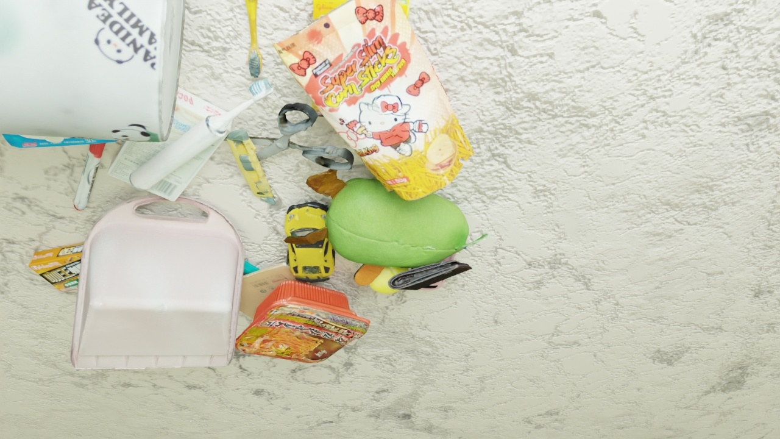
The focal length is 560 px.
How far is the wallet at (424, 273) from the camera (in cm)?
76.5
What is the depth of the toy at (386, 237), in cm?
71.5
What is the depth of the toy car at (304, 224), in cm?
78.5
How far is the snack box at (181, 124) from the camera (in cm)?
64.3
